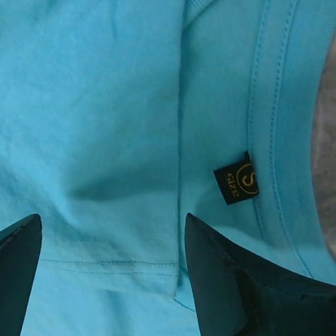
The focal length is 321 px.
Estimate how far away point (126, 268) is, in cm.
18.4
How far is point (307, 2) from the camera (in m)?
0.104
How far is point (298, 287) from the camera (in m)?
0.068
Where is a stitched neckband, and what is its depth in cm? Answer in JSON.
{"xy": [283, 111], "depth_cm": 12.1}
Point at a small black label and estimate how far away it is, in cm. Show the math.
Pixel: (236, 179)
Edges: (231, 163), (244, 199)
Span in the image = sqrt((244 - 231)^2 + (199 - 163)^2) = 38 px
Actual span: about 1.7 cm
Distance from the camera = focal length * actual span / span in the image = 321 * 1.7 / 38 = 14.4 cm
